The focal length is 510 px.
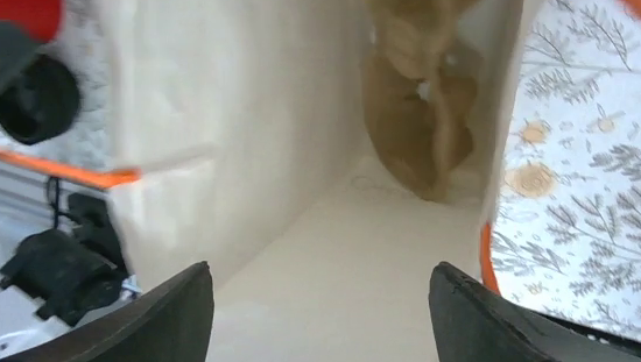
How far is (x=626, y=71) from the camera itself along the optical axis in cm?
34.5

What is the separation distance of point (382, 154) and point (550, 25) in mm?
150

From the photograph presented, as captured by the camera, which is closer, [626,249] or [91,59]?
[626,249]

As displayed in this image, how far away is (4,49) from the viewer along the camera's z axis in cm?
18.1

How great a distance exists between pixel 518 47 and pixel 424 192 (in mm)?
126

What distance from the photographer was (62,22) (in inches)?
20.47

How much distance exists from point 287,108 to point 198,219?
0.294ft

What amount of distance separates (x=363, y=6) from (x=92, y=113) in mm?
332

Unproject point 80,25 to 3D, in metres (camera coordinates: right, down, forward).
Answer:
(-0.239, -0.156, 0.512)

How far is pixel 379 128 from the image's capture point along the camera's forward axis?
0.404 m

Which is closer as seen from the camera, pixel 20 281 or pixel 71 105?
pixel 20 281

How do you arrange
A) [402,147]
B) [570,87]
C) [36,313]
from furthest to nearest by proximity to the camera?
1. [36,313]
2. [402,147]
3. [570,87]

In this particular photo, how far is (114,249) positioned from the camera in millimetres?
532

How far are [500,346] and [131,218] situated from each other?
0.157m

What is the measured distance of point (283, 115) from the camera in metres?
0.288

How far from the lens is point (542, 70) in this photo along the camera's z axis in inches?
14.35

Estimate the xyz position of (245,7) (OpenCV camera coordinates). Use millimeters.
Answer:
(-35, -80, 239)

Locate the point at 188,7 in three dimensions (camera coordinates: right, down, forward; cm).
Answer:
(-5.2, -6.8, 20.4)

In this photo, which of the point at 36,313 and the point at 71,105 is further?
the point at 71,105

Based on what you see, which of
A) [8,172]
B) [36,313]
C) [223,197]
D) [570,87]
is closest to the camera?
[223,197]

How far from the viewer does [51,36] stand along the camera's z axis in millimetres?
525

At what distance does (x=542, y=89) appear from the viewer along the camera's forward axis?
1.210 ft

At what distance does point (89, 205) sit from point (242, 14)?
43.7 cm
